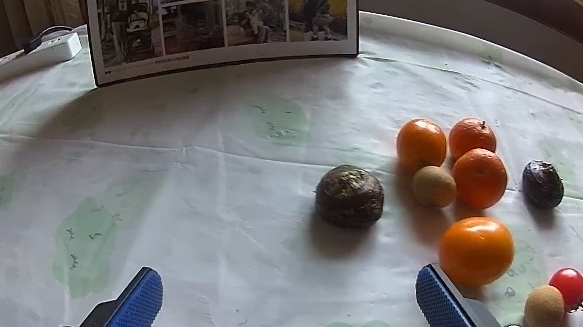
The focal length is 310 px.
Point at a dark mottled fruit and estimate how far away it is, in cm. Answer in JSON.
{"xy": [347, 195], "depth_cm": 16.3}
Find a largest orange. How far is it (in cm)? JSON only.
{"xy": [477, 246], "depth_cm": 12.9}
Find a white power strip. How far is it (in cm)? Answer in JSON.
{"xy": [57, 50], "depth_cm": 33.3}
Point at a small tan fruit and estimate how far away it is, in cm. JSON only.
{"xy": [432, 186], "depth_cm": 17.4}
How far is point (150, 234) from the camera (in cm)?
16.4
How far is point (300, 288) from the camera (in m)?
0.146
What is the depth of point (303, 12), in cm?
30.0
